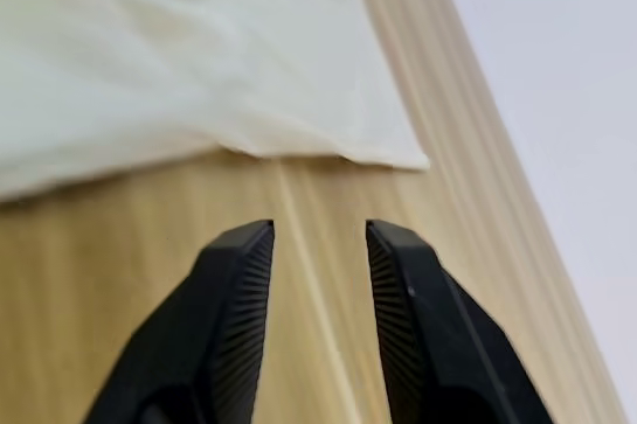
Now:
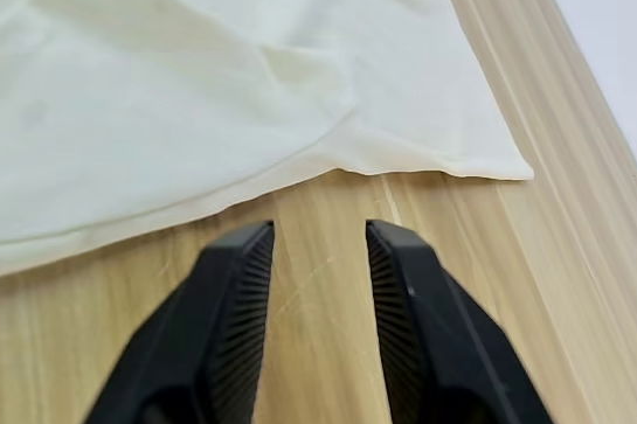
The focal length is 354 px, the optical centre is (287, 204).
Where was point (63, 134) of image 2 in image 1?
out of view
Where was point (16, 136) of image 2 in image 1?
out of view
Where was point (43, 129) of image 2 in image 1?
out of view
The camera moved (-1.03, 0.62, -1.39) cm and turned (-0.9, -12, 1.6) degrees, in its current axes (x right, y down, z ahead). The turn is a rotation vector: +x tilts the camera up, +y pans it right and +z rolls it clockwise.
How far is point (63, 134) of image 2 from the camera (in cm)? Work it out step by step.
In image 1: out of view, so can't triangulate
Estimated depth ≈ 12.3 cm
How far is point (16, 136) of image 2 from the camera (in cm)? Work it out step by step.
In image 1: out of view, so can't triangulate
Estimated depth ≈ 11.9 cm
